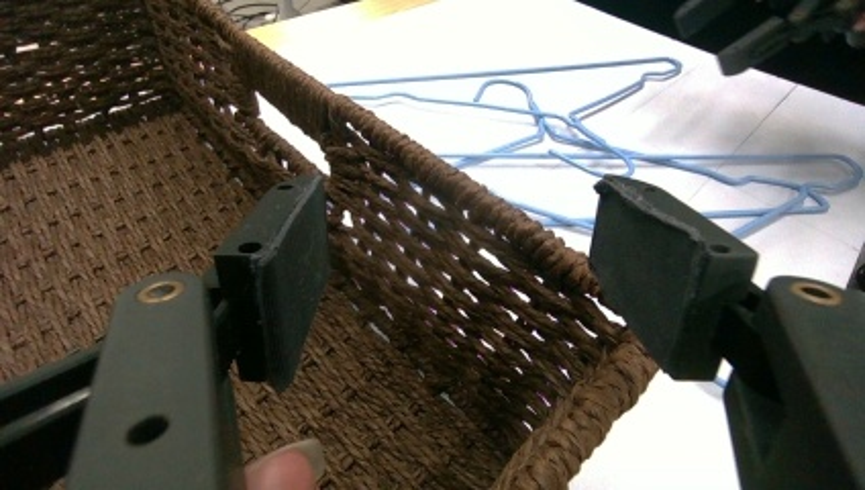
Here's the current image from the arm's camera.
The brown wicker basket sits 7.3 inches from the camera.
